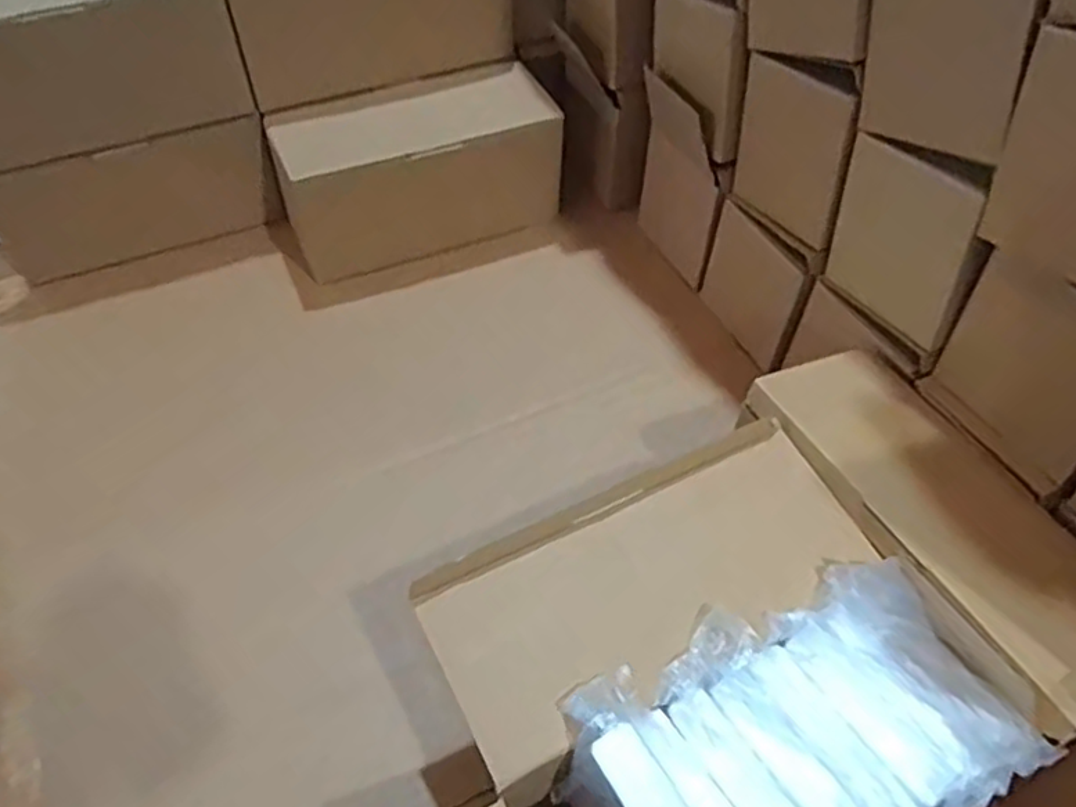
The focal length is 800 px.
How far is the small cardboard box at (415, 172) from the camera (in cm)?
64.2
